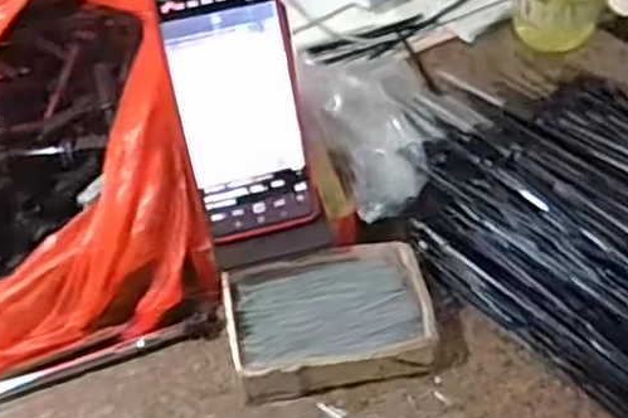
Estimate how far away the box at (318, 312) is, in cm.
54.1
